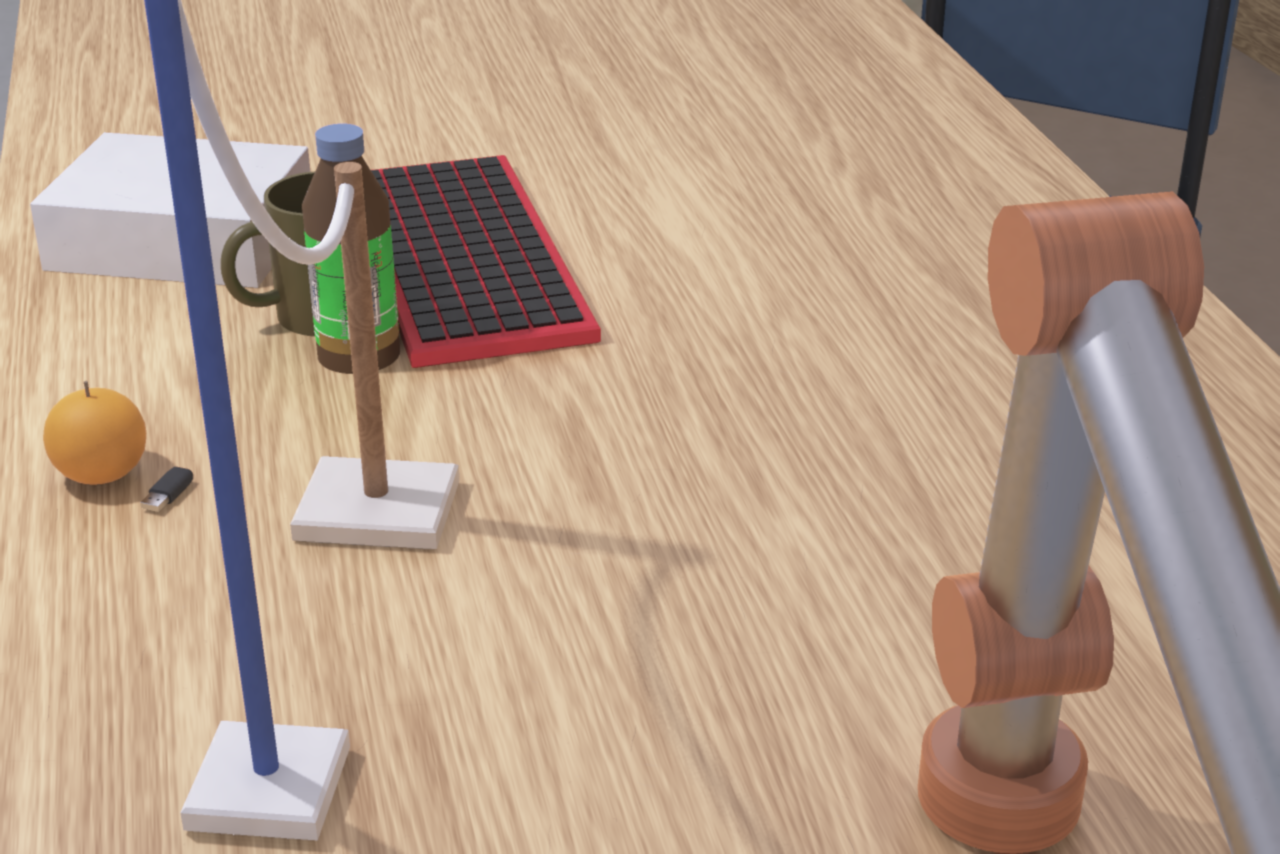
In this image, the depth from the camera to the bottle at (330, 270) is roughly 1.22 m.
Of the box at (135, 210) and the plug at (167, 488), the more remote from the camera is the box.
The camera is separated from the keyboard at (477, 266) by 1.35 m.
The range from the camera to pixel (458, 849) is 0.88 m.
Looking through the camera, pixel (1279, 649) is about 0.64 m away.
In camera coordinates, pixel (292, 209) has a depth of 1.31 m.
